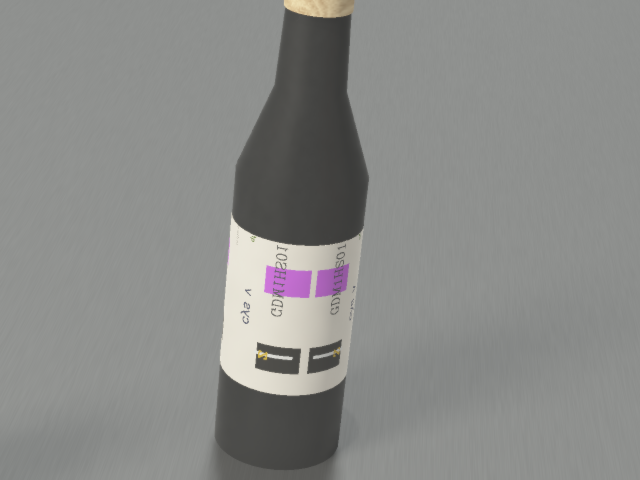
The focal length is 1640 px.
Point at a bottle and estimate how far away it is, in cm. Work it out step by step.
Location: (294, 253)
Endpoints: (231, 228), (361, 239)
Apparent size = √((361 − 231)² + (239 − 228)²) = 130 px
Real size ≈ 5.9 cm
Depth = focal length × real size ÷ apparent size = 1640 × 5.9 ÷ 130 = 74.4 cm
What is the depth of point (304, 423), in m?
0.755
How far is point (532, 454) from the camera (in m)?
0.797
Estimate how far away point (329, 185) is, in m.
0.709
